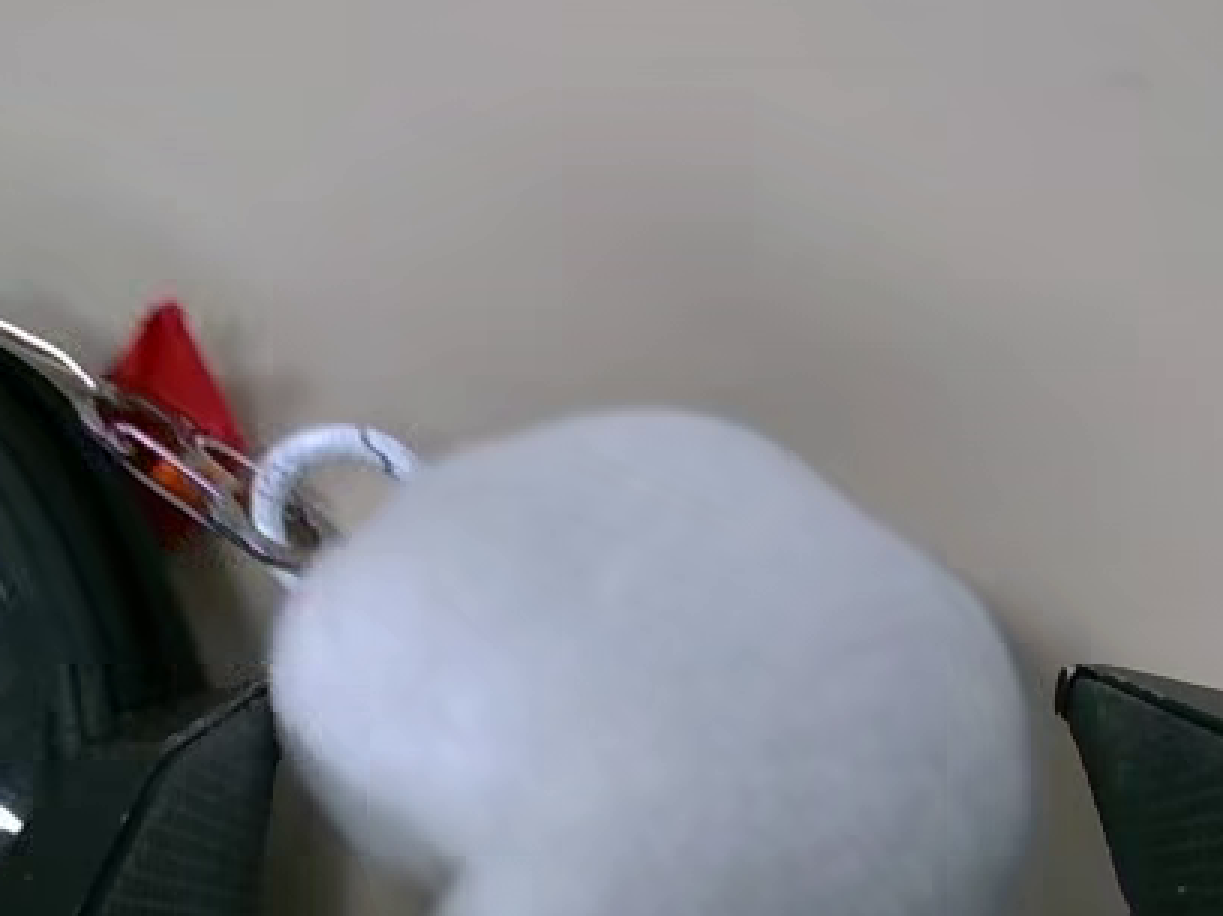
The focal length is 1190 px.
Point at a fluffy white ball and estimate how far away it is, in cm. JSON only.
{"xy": [686, 734], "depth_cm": 8.1}
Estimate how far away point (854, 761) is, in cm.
8.1
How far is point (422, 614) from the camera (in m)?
0.086
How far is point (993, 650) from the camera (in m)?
0.092
